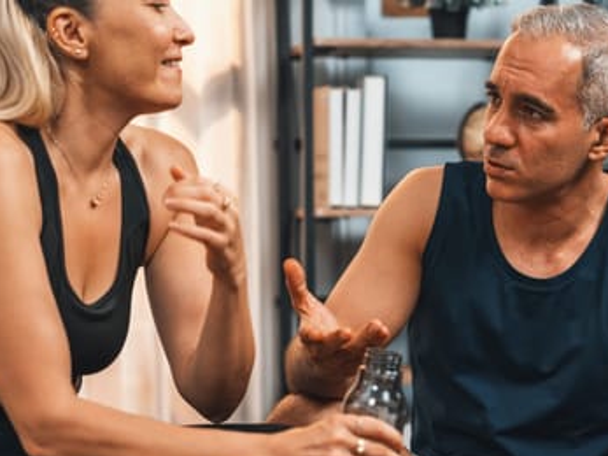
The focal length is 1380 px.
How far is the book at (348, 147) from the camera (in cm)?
326.0
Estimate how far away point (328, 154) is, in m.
3.254
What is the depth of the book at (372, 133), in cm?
325.8
